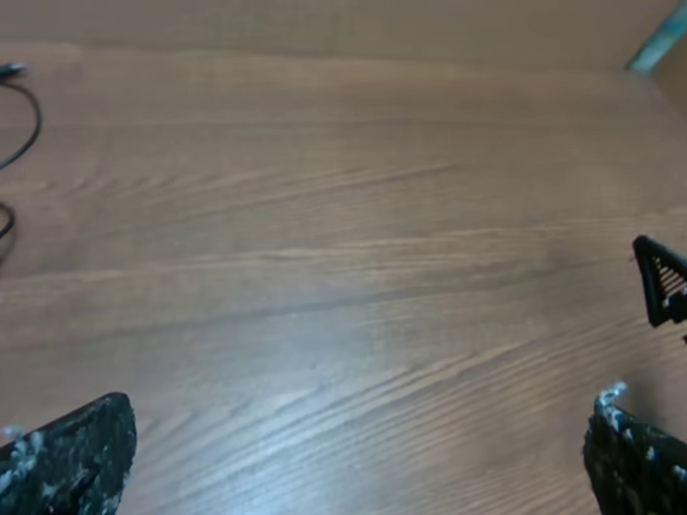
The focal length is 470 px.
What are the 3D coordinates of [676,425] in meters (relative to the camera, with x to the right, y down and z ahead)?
(0.394, 0.199, 0.527)

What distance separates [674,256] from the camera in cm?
38.3

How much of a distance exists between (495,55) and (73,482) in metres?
0.953

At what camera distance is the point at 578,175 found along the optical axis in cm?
74.8

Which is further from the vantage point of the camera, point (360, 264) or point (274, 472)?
point (360, 264)

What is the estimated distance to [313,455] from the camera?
0.428m

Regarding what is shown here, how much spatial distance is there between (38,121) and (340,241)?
38.6cm

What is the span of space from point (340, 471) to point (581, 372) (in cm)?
31.4

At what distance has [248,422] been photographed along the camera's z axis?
43.2cm

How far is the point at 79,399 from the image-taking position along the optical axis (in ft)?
1.353

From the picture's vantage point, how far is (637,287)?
2.088 feet

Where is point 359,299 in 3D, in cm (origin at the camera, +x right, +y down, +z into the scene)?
(1.9, 4.7, 52.9)

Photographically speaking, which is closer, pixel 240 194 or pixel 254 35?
pixel 240 194

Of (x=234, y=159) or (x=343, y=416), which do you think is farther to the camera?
(x=234, y=159)

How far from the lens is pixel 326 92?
2.356ft

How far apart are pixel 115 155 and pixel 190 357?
27.4 cm

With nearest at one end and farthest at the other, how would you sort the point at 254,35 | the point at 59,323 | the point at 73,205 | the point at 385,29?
1. the point at 59,323
2. the point at 73,205
3. the point at 254,35
4. the point at 385,29

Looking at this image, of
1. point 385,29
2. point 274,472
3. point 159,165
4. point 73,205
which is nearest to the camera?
point 274,472

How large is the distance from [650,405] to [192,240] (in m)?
0.568

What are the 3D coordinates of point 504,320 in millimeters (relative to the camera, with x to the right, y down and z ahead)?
(196, 77, 557)

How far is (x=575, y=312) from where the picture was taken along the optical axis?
1.930ft

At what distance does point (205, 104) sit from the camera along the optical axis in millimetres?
645

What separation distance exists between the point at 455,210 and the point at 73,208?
0.463 m
